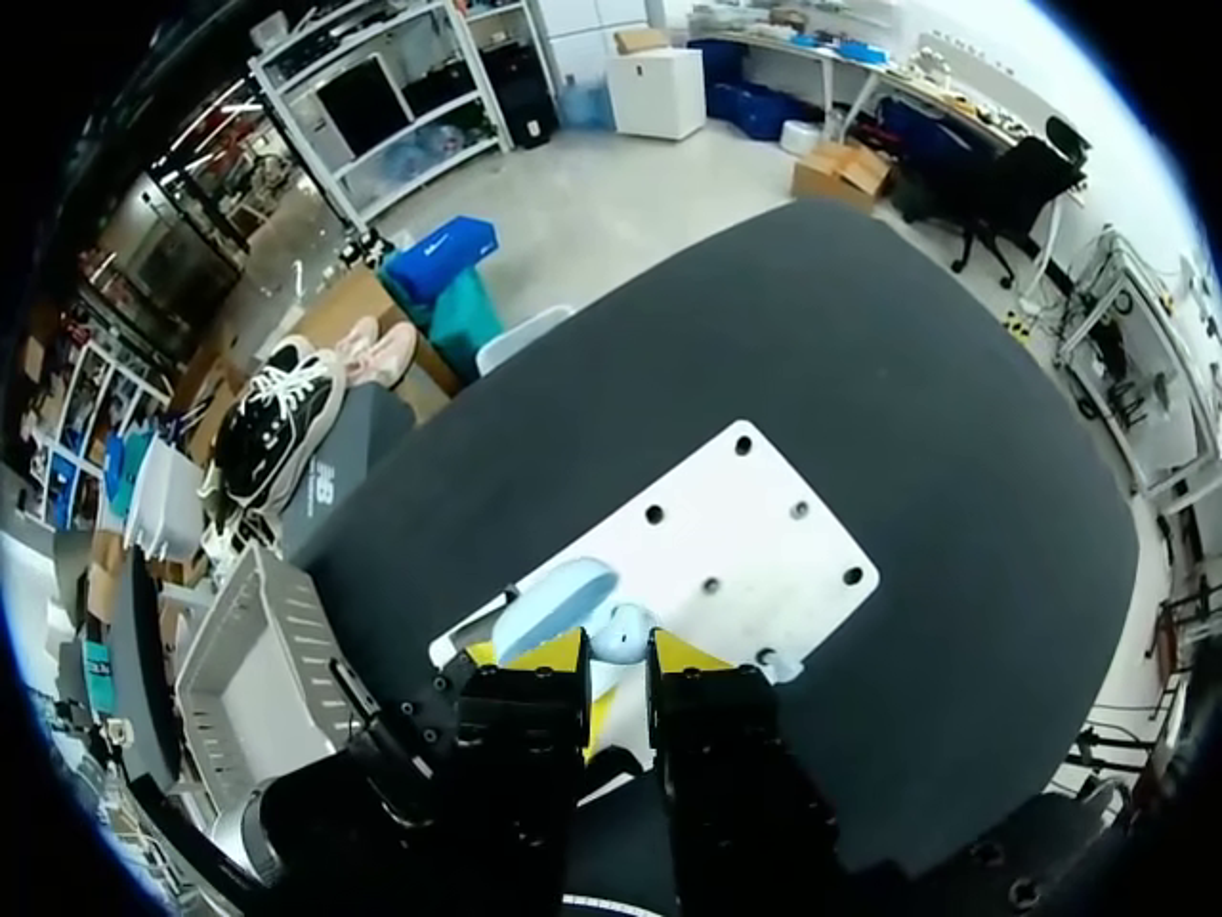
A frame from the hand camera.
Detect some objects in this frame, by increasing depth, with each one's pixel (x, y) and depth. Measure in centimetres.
white board with holes: [732, 551], 25.8 cm
gray shoe box: [371, 421], 53.2 cm
pink shoe: [384, 363], 66.0 cm
pink shoe: [363, 333], 71.0 cm
blue box: [422, 272], 97.1 cm

